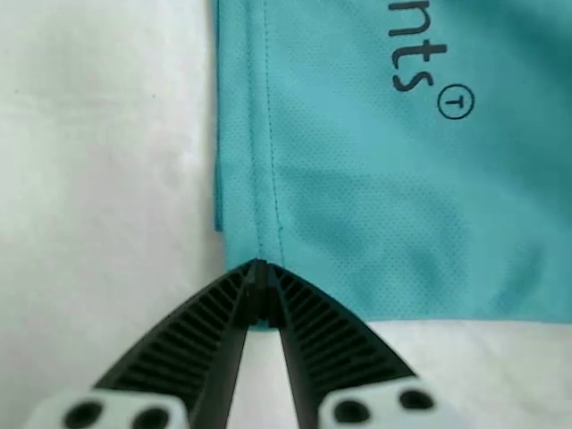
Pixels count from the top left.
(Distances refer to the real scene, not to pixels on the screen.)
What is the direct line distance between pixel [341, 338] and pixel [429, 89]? approx 9.0 cm
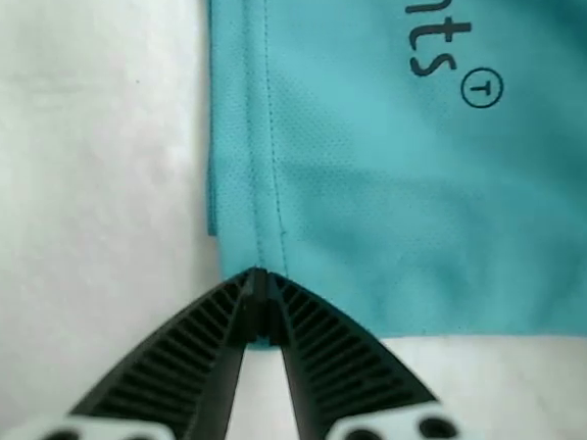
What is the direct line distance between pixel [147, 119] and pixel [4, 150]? approx 4.9 cm
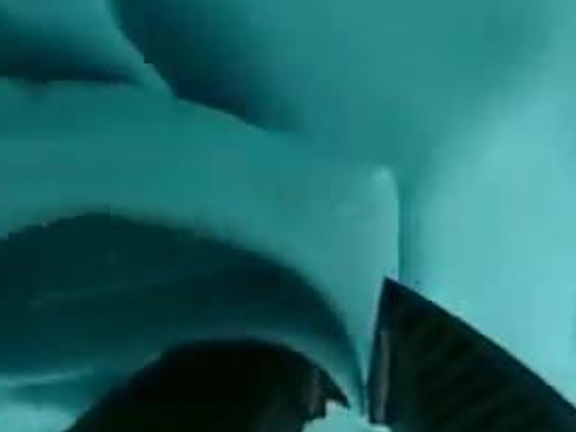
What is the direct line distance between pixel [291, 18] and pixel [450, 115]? approx 2.9 cm
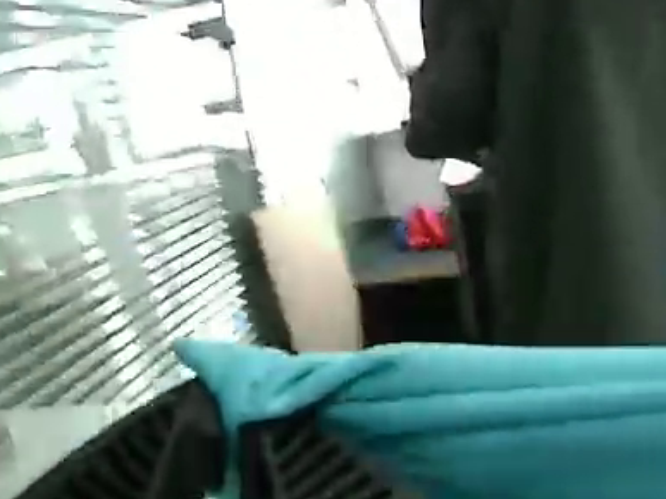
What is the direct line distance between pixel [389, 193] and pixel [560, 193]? approx 226.5 cm
